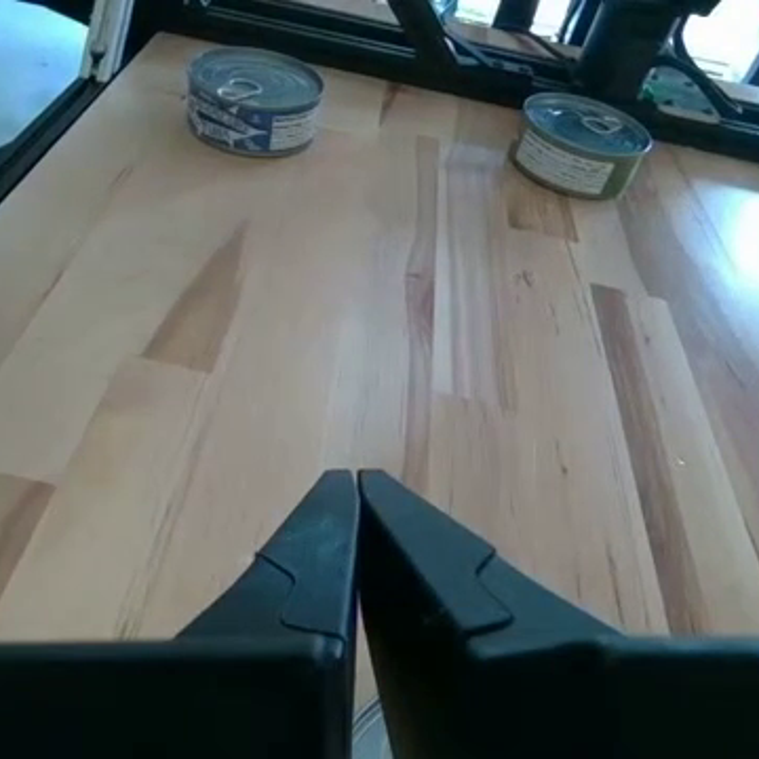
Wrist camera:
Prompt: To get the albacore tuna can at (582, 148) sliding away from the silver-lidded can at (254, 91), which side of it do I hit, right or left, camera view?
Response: Left

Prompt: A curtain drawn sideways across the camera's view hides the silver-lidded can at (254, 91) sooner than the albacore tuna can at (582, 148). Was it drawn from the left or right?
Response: Left

